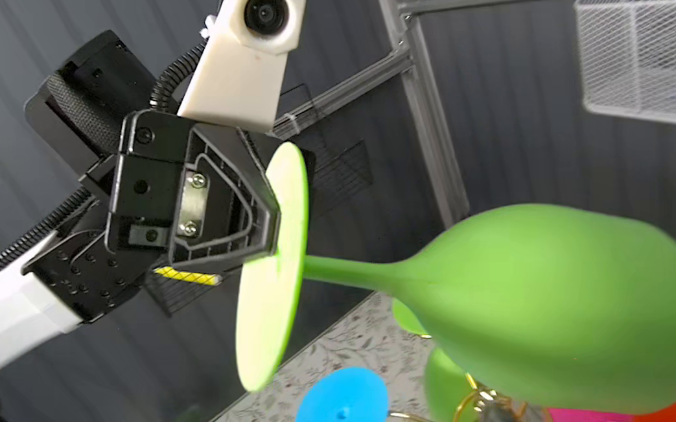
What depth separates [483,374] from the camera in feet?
0.575

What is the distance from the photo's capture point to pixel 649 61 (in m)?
0.379

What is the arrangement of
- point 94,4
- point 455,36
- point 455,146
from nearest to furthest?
1. point 94,4
2. point 455,36
3. point 455,146

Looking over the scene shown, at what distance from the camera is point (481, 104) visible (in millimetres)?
787

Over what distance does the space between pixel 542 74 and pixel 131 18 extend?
2.003 feet

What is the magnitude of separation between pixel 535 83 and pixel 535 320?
0.603 metres

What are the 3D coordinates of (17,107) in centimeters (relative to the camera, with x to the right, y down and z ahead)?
(-43.4, -13.3, 58.8)

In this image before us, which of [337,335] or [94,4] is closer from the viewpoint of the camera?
[94,4]

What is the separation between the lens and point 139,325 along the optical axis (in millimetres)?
754

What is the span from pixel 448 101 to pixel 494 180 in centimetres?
17.7

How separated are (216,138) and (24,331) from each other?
22.8 centimetres

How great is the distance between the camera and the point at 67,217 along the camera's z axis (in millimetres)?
318

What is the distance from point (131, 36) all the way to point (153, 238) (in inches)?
20.70

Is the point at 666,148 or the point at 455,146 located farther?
the point at 455,146

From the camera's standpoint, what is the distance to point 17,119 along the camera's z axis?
592 mm

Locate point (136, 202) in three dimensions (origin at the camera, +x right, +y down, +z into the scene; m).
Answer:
(-0.094, -0.004, 0.205)

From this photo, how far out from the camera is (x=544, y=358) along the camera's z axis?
15.8 centimetres

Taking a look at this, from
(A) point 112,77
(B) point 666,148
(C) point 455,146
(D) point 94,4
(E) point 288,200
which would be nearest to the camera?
(E) point 288,200

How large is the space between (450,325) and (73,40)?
0.650 m

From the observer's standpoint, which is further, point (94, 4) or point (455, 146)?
point (455, 146)

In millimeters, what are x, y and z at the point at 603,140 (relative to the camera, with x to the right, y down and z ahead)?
(381, -96, 616)

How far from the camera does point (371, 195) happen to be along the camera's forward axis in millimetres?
911

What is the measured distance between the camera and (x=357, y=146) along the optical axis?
84.5 centimetres
